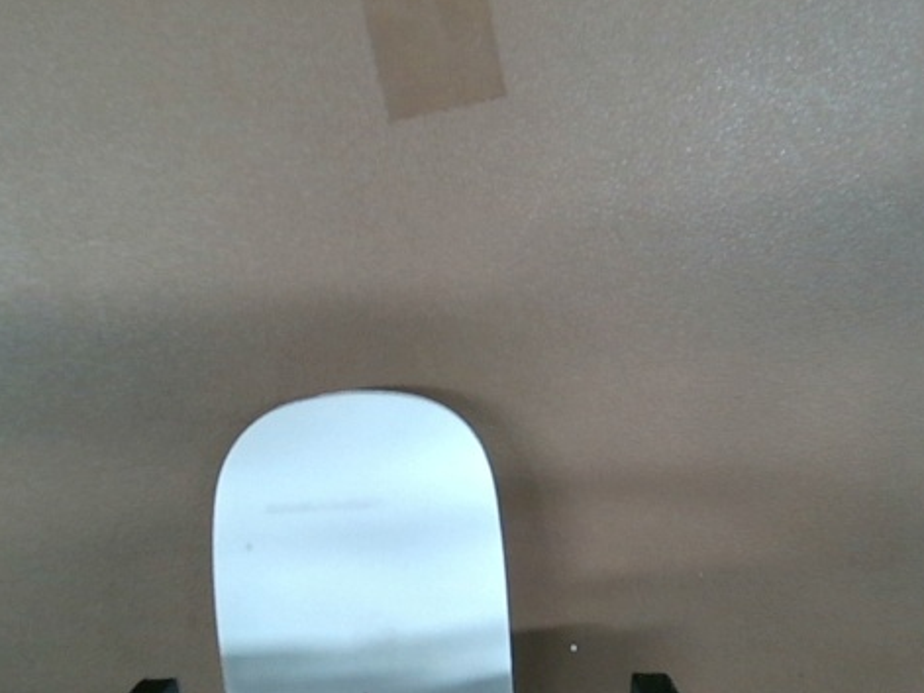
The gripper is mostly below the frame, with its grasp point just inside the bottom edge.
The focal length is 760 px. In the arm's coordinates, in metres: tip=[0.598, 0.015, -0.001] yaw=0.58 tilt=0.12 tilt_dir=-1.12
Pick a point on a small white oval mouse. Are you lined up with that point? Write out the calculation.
Small white oval mouse: at (358, 542)
Going straight down, the gripper lands at: (409, 690)
Gap right in the picture ≈ -0.009 m
Gap up in the picture ≈ 0.035 m
Picture right, in the arm's axes = (cos(yaw), sin(yaw)) = (cos(0.58), sin(0.58)) = (0.836, 0.548)
Picture up, in the arm's axes = (-sin(yaw), cos(yaw)) = (-0.548, 0.836)
Move = gap right × picture right + gap up × picture up = -0.009 × (0.836, 0.548) + 0.035 × (-0.548, 0.836) = (-0.027, 0.024) m
Goal = tip + move = (0.598, 0.015) + (-0.027, 0.024) = (0.571, 0.039) m
Length of the move = √((-0.027)² + 0.024²) = 0.036 m
Lined up (within 0.02 m)? 0.036 ≥ 0.02, so no
